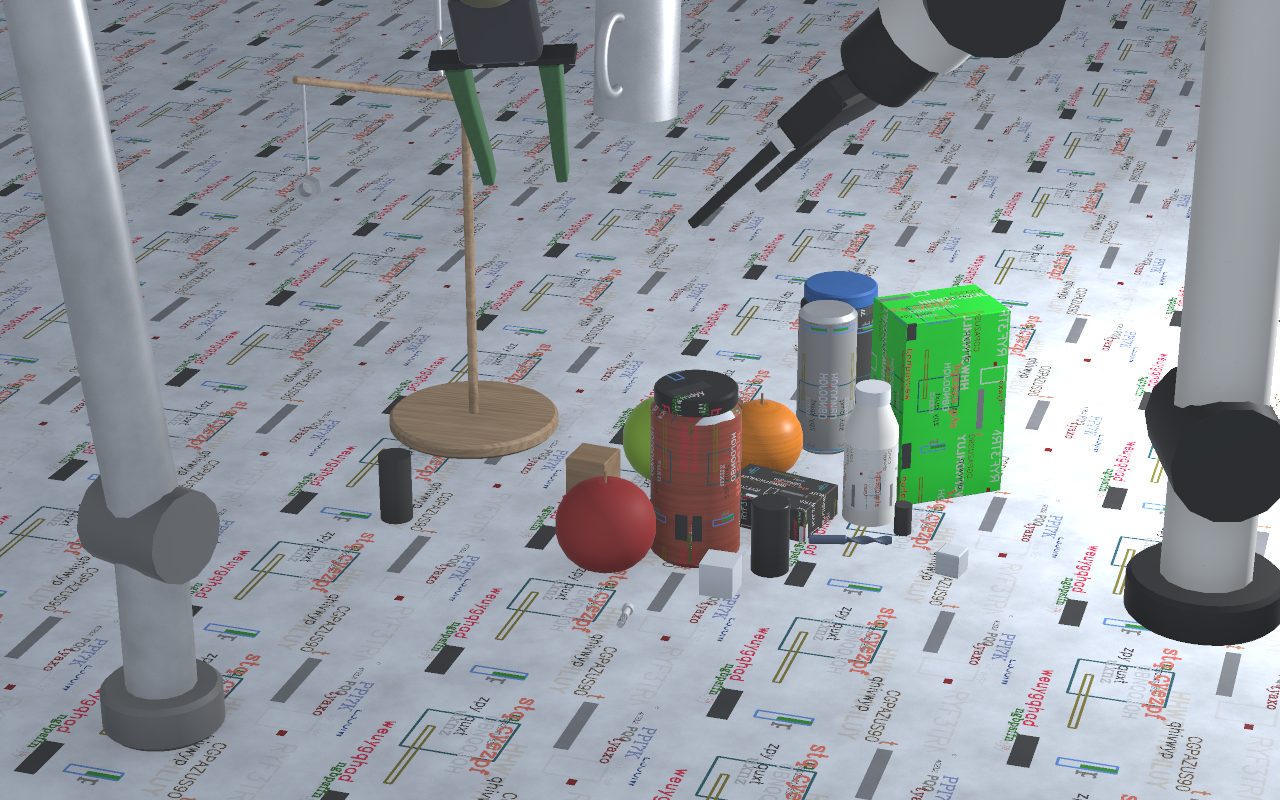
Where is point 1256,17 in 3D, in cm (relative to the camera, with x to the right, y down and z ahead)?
(44.4, -27.5, 191.3)

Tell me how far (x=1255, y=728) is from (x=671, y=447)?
0.517m

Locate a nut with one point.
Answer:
[302,192]

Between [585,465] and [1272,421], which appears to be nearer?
[1272,421]

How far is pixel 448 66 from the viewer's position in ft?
6.936

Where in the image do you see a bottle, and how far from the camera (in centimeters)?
[870,457], 225.8 centimeters

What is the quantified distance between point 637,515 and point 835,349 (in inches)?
12.10

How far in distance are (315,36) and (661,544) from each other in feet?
5.628

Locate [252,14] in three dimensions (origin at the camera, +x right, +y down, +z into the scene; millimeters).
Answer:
(-561, -558, 3844)

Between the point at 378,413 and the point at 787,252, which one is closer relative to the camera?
the point at 378,413

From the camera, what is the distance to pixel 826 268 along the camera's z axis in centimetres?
287.2

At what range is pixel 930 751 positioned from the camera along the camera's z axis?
194.0 centimetres

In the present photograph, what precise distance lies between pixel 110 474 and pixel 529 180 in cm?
134.1

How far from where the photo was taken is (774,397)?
8.351 ft

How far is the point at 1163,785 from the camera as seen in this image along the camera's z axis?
189.6cm

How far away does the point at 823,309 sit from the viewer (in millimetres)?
2389

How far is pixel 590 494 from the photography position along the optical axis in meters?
2.172

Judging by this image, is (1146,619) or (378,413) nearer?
(1146,619)

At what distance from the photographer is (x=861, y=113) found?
6.358 ft
